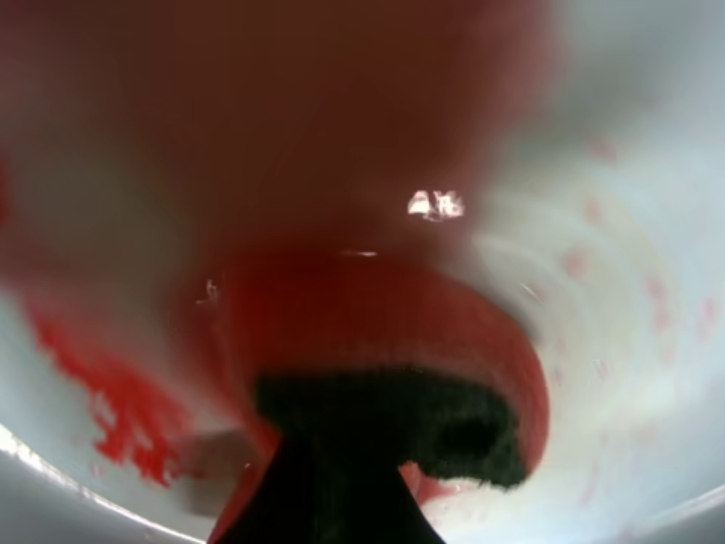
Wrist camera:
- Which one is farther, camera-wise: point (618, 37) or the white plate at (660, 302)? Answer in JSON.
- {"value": "white plate at (660, 302)"}
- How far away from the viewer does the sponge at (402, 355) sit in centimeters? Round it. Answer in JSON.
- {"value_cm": 8}
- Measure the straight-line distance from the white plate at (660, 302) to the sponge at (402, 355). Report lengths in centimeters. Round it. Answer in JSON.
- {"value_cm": 4}
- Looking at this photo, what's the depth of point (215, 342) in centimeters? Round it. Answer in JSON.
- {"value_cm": 8}
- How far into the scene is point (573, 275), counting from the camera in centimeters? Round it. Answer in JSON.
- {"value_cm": 8}
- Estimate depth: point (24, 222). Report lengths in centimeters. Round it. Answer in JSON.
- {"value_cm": 7}
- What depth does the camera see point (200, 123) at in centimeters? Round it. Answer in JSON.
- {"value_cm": 6}
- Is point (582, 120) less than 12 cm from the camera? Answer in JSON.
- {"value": true}
